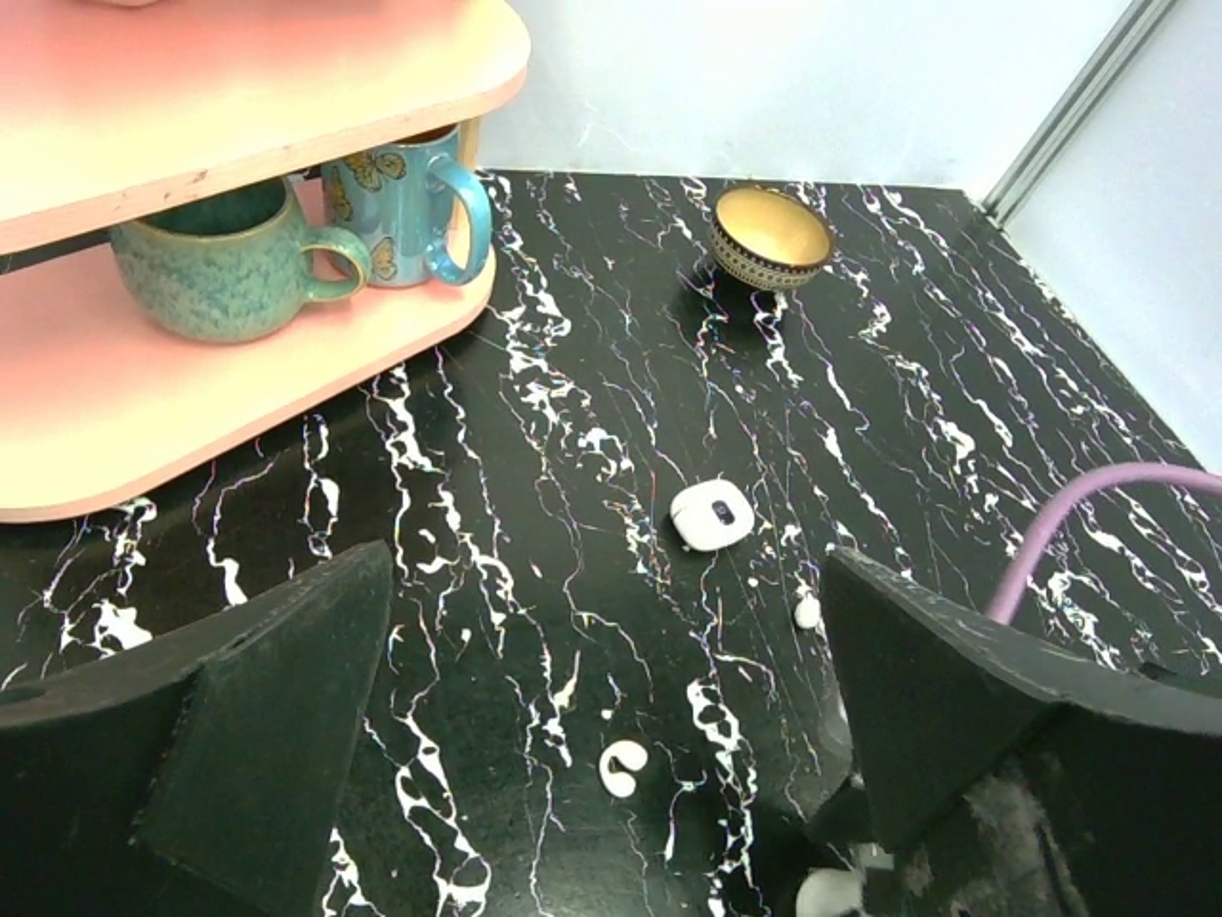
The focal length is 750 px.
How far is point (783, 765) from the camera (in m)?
0.422
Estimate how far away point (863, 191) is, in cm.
83.6
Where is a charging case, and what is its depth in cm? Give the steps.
Pixel: (711, 512)
Edges: (677, 532), (745, 498)
Size in the image = √((745 − 677)² + (532 − 498)²) = 76 px
Real size ≈ 5.3 cm
Depth = focal length × real size ÷ size in the image = 750 × 5.3 ÷ 76 = 52.3 cm
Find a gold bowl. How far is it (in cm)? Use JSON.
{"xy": [772, 234], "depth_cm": 66.5}
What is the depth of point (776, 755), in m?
0.424
